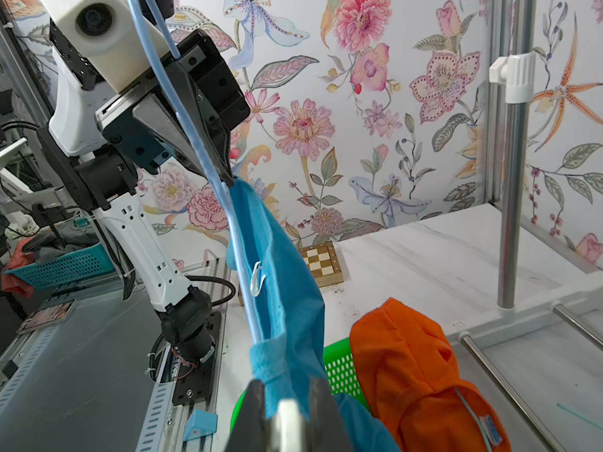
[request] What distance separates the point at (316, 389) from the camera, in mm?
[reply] 90 millimeters
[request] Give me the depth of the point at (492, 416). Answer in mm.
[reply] 361 millimeters
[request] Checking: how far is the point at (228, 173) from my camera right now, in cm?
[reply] 20.8 centimeters
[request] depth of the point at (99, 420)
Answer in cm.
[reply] 59.4 centimeters
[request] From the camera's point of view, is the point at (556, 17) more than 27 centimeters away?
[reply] yes
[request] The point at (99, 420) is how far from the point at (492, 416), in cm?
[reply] 63.3 centimeters
